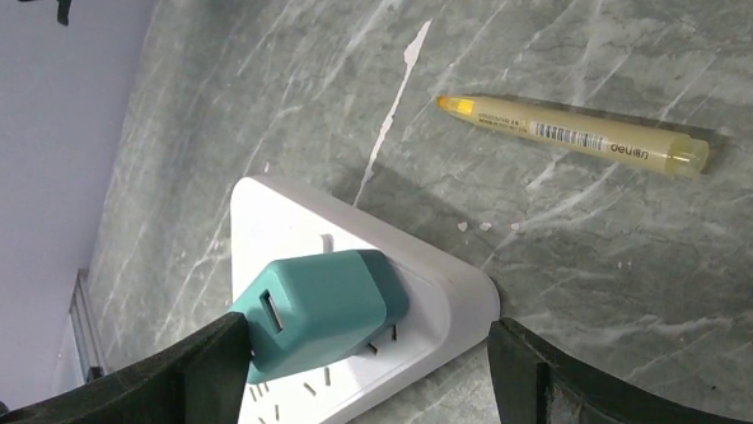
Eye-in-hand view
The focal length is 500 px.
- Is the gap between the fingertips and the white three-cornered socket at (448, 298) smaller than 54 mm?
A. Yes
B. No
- A
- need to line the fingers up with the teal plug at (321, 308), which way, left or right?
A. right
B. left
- B
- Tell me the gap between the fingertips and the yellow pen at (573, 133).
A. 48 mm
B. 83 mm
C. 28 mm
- B
